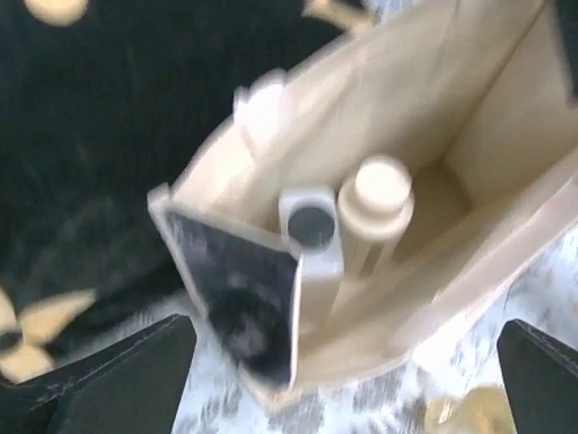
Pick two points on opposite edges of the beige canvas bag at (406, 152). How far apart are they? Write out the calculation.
Real size ≈ 17.8 cm
Edge pixels: (327, 47), (506, 284)
Size in the image = √((506 − 327)² + (284 − 47)²) = 297 px
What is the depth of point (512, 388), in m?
0.14
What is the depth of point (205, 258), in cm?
30.0
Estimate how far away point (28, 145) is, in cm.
33.3
